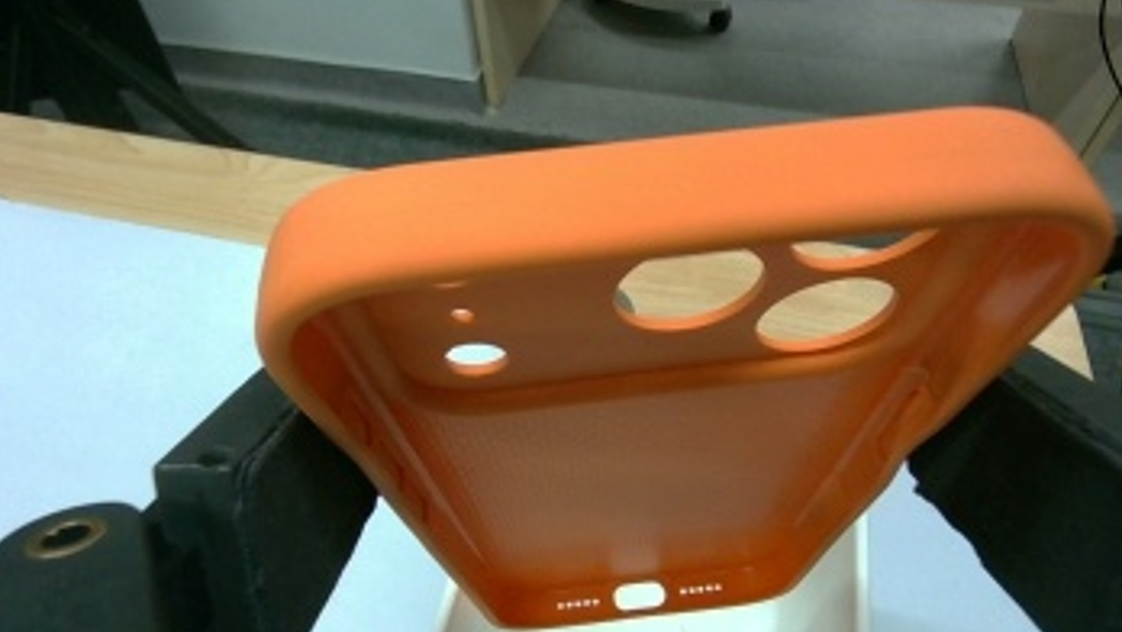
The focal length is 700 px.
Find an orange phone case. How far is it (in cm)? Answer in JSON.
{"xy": [627, 449], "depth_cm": 9.3}
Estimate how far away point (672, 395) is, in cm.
8.1
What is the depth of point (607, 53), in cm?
165.4
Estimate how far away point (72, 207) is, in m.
0.430
